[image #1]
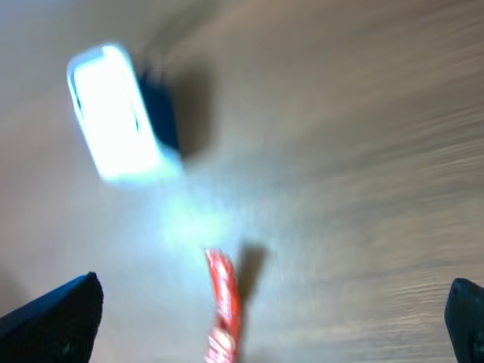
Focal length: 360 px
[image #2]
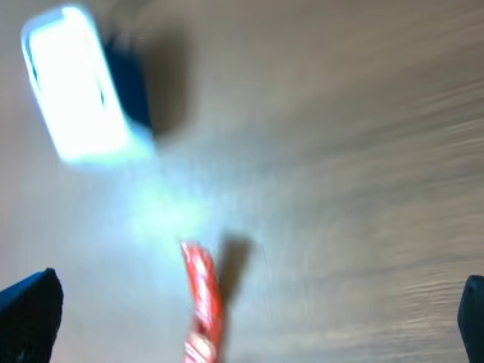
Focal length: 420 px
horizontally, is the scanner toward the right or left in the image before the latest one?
left

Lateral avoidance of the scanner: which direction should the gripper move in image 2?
right

